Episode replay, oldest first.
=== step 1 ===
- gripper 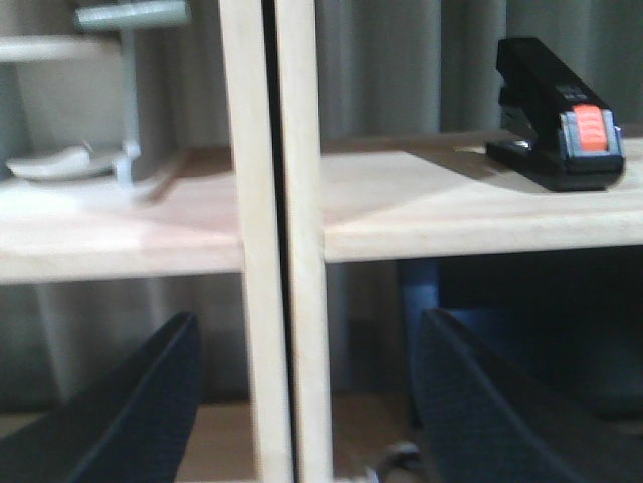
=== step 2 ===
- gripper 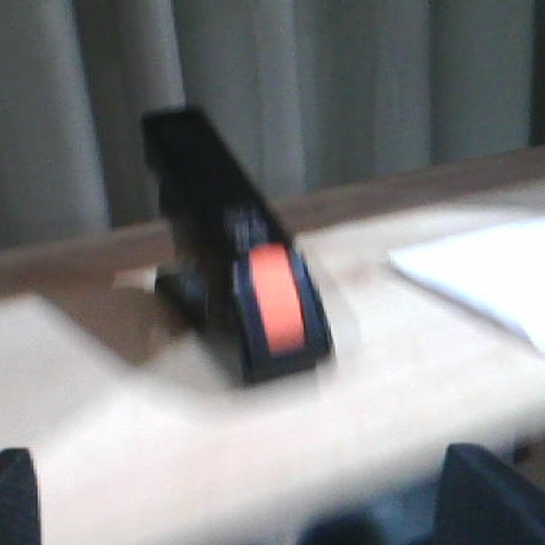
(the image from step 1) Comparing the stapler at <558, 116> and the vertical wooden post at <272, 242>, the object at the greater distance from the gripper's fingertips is the stapler.
